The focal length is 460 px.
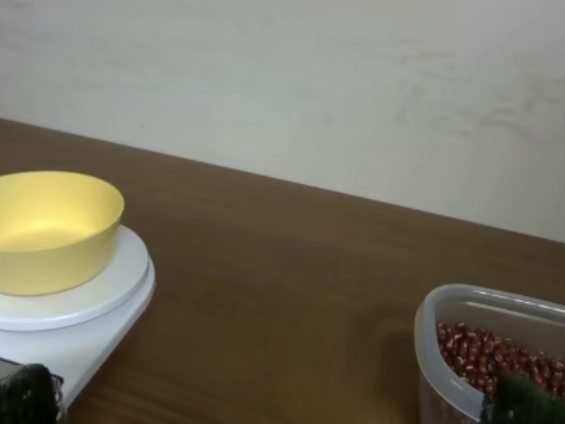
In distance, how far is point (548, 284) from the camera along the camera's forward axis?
1.618 ft

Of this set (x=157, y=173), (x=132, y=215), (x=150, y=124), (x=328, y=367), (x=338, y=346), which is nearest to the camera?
(x=328, y=367)

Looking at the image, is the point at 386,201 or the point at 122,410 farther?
the point at 386,201

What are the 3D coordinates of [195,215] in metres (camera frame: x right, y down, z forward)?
(-0.100, 0.004, 0.522)

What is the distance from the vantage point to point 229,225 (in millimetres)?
512

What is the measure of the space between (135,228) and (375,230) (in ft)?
0.902

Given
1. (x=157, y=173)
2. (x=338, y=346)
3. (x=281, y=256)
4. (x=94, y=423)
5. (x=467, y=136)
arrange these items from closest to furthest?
(x=94, y=423)
(x=338, y=346)
(x=281, y=256)
(x=467, y=136)
(x=157, y=173)

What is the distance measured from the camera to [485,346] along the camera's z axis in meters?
0.307

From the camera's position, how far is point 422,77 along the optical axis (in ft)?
1.805

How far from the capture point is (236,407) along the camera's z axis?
0.965 ft

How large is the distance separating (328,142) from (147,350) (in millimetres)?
376

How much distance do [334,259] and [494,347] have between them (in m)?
0.198

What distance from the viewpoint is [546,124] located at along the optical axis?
53.9 cm

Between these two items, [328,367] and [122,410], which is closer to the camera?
[122,410]

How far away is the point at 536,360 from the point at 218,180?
42.6 cm

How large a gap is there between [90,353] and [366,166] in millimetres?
425

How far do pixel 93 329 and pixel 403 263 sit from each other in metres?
0.318

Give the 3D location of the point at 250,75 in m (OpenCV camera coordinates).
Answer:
(-0.042, -0.177, 0.596)

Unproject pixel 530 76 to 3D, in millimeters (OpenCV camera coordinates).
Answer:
(282, -153, 522)

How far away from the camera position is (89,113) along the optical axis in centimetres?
67.3

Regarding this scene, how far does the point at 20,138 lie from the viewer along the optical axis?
25.55 inches

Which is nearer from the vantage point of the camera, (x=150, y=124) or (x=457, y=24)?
(x=457, y=24)

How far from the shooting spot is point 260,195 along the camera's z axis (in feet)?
1.937
